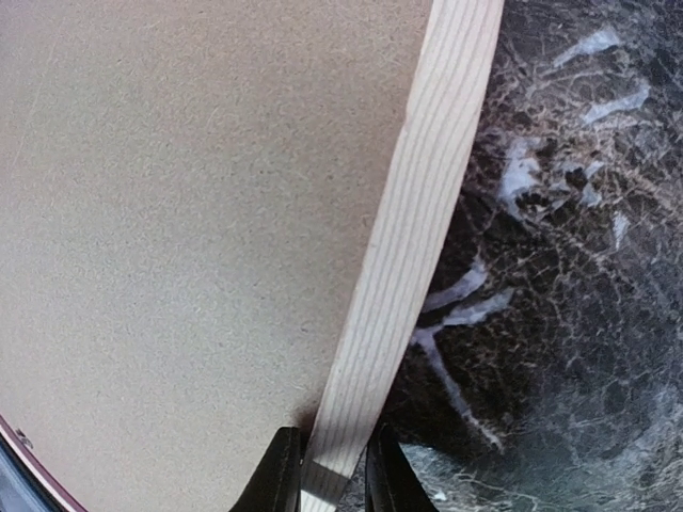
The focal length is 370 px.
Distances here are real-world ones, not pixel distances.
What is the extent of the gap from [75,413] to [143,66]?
0.540 ft

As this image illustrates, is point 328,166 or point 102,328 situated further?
point 102,328

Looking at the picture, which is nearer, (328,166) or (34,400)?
(328,166)

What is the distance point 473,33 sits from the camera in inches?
2.85

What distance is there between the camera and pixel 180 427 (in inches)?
4.59

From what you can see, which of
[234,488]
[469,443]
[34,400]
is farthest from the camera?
[34,400]

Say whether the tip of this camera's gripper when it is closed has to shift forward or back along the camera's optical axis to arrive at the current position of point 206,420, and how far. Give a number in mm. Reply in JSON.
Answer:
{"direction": "forward", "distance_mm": 18}

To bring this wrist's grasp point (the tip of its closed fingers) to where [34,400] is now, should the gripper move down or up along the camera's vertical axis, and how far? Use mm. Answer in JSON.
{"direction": "down", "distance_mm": 36}

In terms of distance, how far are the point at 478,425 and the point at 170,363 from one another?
0.327 feet

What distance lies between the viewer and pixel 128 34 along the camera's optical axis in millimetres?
104

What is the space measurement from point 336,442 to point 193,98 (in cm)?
10.4

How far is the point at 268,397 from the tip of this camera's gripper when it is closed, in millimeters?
23

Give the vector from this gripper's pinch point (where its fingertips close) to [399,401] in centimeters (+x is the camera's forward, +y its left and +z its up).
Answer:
(0.4, -1.9, 1.1)

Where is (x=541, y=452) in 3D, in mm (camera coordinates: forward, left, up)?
(85, -62, -58)

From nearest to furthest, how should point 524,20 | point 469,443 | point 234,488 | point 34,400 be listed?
1. point 524,20
2. point 469,443
3. point 234,488
4. point 34,400

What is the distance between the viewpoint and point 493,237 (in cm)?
8.3

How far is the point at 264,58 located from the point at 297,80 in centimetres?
1.3

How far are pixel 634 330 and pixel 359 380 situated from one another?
0.076 m

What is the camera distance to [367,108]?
8.4 centimetres

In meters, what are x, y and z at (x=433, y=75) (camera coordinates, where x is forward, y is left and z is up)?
(0.077, -0.024, 0.043)

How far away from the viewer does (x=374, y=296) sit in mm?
86

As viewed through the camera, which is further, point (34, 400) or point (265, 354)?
point (34, 400)

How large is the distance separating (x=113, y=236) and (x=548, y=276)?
0.446ft

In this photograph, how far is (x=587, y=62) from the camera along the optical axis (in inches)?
2.67

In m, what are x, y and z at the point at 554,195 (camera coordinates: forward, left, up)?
(0.077, -0.054, 0.015)

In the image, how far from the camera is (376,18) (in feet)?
0.261

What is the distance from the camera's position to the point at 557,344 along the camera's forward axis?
0.266 feet
